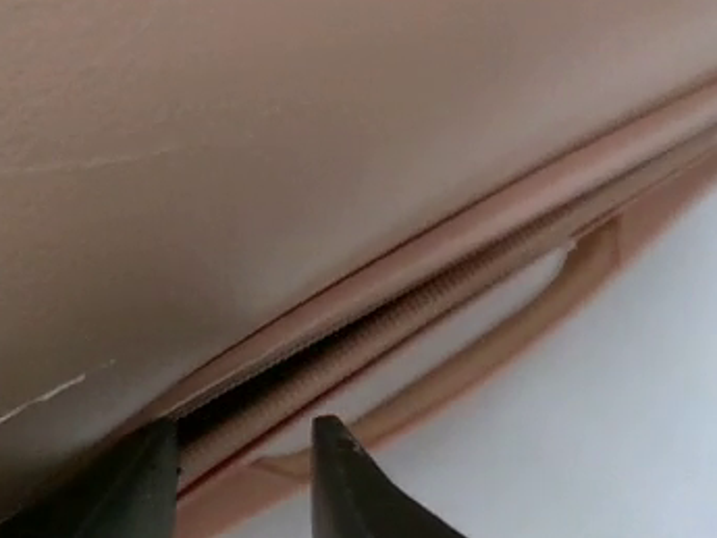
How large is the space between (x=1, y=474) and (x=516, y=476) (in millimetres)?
225

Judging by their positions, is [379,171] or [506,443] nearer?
[379,171]

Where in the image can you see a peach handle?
(522,325)

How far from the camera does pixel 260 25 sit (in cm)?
8.9

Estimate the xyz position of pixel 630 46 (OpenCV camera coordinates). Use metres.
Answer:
(0.044, -0.036, 0.143)

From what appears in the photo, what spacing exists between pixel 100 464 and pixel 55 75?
0.06 m

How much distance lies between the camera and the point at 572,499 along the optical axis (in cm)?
30.0

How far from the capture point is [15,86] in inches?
2.89

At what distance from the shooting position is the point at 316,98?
0.10 meters

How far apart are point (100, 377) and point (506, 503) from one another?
0.716 feet

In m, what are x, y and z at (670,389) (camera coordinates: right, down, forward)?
(0.119, 0.047, 0.324)

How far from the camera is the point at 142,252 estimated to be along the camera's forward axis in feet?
0.32

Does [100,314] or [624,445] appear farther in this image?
[624,445]

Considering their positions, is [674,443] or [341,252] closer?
[341,252]

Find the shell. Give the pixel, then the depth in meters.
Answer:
[213, 86], 0.089 meters

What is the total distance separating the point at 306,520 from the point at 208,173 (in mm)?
201

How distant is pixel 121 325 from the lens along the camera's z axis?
0.10m

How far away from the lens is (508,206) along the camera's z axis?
0.15 metres

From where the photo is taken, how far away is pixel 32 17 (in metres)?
0.07
